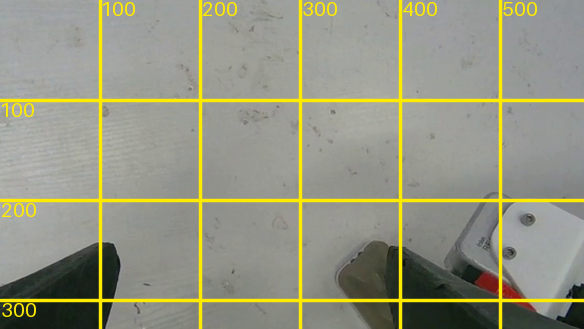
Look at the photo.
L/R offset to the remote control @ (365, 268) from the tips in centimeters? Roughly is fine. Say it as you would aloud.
right eight centimetres
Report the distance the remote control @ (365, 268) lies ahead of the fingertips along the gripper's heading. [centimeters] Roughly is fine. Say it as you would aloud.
ten centimetres
